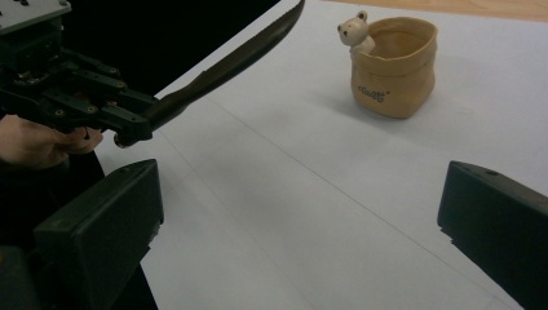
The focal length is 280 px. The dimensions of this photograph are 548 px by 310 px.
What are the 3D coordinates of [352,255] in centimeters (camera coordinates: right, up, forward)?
(6.5, -8.4, 23.3)

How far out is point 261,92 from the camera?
423 millimetres

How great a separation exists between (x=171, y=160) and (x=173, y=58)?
0.849m

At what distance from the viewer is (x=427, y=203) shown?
236mm

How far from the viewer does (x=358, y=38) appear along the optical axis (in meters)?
0.265

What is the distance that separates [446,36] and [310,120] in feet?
0.672

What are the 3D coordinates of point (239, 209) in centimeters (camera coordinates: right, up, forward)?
(-3.6, -5.9, 30.2)

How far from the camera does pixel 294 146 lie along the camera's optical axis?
0.332m

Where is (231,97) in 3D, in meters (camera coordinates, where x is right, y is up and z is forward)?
(-0.065, 0.090, 0.442)

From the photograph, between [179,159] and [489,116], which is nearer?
[489,116]

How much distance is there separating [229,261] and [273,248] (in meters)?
0.045

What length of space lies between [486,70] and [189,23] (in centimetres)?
104.3

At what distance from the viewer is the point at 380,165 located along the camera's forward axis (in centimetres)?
27.5

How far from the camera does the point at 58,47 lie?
9.70 inches

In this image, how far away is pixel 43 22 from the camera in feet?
0.755

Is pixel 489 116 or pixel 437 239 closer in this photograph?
pixel 437 239

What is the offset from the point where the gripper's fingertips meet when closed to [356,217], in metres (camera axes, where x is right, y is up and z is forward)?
(0.065, -0.050, 0.139)

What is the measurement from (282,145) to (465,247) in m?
0.264

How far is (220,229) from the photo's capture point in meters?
0.295

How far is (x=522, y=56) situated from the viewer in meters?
0.295

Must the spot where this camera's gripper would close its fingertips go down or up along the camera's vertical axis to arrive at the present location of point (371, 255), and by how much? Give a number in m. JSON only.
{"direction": "down", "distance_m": 0.075}

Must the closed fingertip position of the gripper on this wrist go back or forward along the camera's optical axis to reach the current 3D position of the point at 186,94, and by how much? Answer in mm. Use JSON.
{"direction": "forward", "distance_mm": 97}

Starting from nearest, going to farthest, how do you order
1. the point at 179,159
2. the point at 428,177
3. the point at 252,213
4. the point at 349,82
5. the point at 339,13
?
1. the point at 428,177
2. the point at 252,213
3. the point at 349,82
4. the point at 179,159
5. the point at 339,13

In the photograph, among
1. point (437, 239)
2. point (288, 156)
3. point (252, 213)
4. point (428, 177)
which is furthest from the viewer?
point (288, 156)

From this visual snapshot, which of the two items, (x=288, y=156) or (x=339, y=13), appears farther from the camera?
(x=339, y=13)

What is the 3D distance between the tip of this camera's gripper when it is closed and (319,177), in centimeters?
18.4

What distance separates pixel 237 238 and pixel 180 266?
0.216ft
